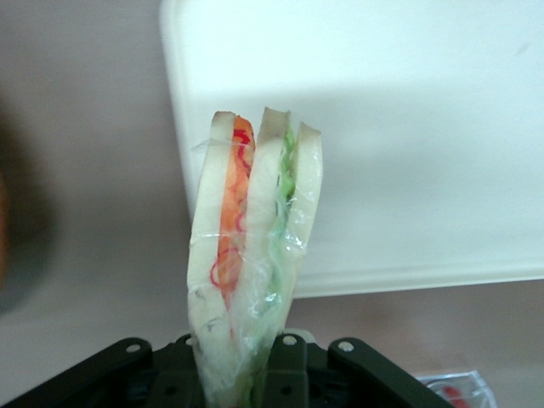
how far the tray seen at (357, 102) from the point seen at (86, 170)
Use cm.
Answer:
about 22.1 cm
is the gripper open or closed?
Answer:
closed around an item
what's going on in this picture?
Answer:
a black gripper is holding a plastic-wrapped sandwich over a greyish surface, next to a white tray.
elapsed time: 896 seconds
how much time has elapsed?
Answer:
896 seconds
